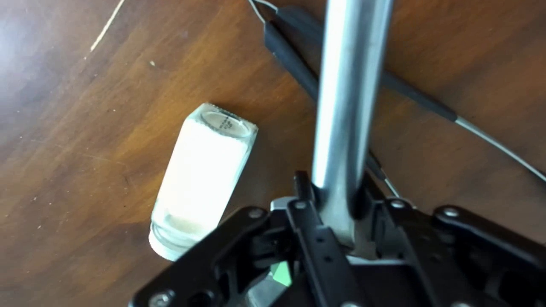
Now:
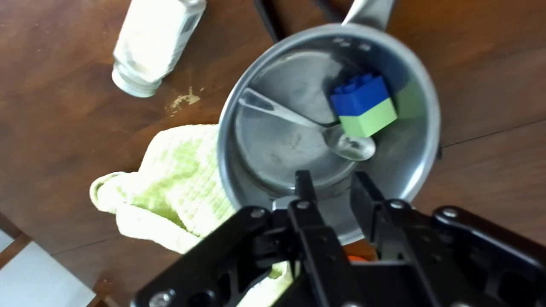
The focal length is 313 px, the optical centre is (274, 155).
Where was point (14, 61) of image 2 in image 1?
[7, 246]
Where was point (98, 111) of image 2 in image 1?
[123, 281]
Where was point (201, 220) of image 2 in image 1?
out of view
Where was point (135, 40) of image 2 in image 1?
[180, 197]
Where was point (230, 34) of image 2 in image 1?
[291, 155]
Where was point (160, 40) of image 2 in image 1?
[214, 190]
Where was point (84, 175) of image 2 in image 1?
out of view
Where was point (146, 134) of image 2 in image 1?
hidden
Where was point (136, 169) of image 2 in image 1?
out of view
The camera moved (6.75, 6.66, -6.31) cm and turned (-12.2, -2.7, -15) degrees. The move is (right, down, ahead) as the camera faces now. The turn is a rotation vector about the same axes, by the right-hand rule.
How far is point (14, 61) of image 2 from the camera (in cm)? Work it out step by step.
Match in image 1: (7, 246)
Lens distortion: small
With the camera's turn undone = (7, 246) rotated by (12.2, 2.7, 15) degrees = (30, 110)
Parallax in y = 110 − 61 = 49 px
Pixels from centre = 110 − 155 = -45 px
Depth = (focal length × move down − pixels from centre × move ahead) ÷ parallax = (313 × 6.66 − (-45) × (-6.31)) ÷ 49 = (2084.58 − 283.95) ÷ 49 = 1800.63 ÷ 49 = 36.7 cm
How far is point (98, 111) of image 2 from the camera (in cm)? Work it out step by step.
Match in image 1: (123, 281)
Lens distortion: small
With the camera's turn undone = (123, 281) rotated by (12.2, 2.7, 15) degrees = (130, 170)
Parallax in y = 170 − 111 = 59 px
Pixels from centre = 170 − 155 = 15 px
Depth = (focal length × move down − pixels from centre × move ahead) ÷ parallax = (313 × 6.66 − 15 × (-6.31)) ÷ 59 = (2084.58 − (-94.65)) ÷ 59 = 2179.23 ÷ 59 = 36.9 cm
